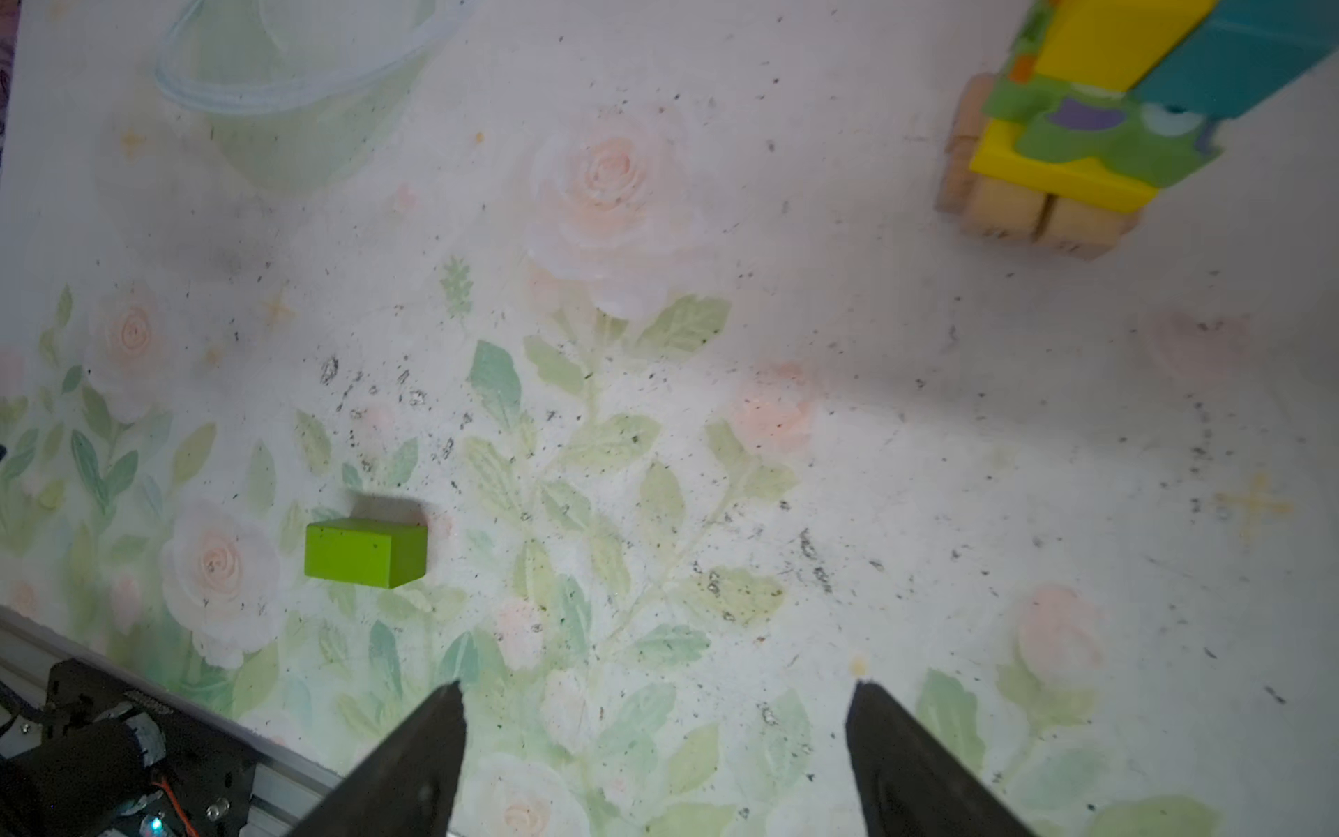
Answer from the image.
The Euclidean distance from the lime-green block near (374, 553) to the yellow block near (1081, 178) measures 363 millimetres.
